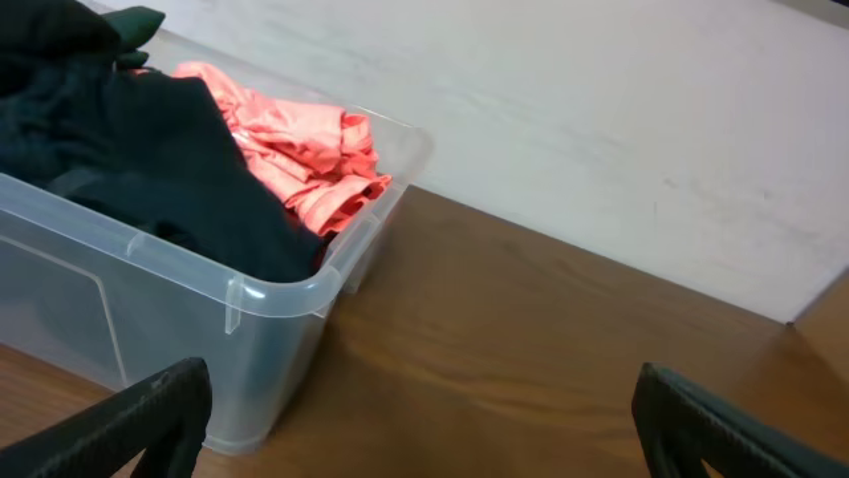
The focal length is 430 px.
In a straight line, how far is the container at (120, 304) from the fingertips? Reply in plain English.
From the fingertips, the distance to the container at (120, 304) comes to 16.7 centimetres.
how much to move the arm left or right and up or down so it lines up with the pink-orange cloth at (305, 141)
Reply in plain English.
The in-plane displacement between the gripper axis and the pink-orange cloth at (305, 141) amounts to 8.9 centimetres left and 0.2 centimetres up.
Along the line the hand is pointing, how far ahead of the fingertips does the dark cloth at (120, 125) lie? Reply in plain English.
The forward offset of the dark cloth at (120, 125) from the gripper's fingertips along the approach axis is 17.7 centimetres.
Where do I need to move, side to side and up and down, to be pointing at the dark cloth at (120, 125)? Reply in plain English.
Before approaching the dark cloth at (120, 125), the arm must first move 17.4 centimetres left and 2.8 centimetres up.
How far is the pink-orange cloth at (305, 141) beyond where the jaws currently end, along the gripper axis? Reply in plain English.
Measured along the approach axis, the fingertips are short of the pink-orange cloth at (305, 141) by 25.4 centimetres.
